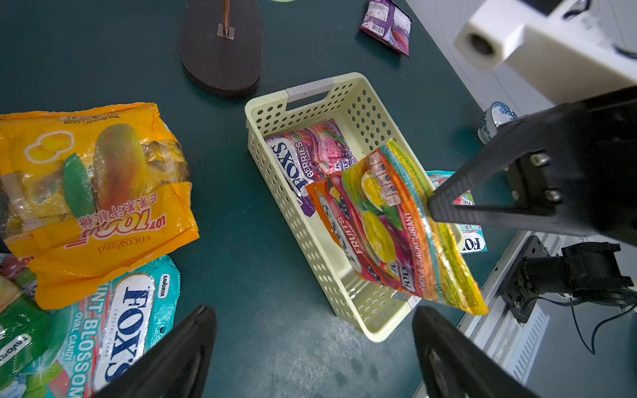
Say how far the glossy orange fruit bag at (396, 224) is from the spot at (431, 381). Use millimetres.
100 mm.
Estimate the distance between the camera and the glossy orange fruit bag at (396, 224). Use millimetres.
172 mm.
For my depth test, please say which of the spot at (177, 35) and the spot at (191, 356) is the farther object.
The spot at (177, 35).
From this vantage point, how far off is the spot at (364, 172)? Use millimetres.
187 mm.
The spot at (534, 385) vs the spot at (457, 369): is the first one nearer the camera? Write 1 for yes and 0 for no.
0
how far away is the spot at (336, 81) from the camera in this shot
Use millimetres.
314 mm.
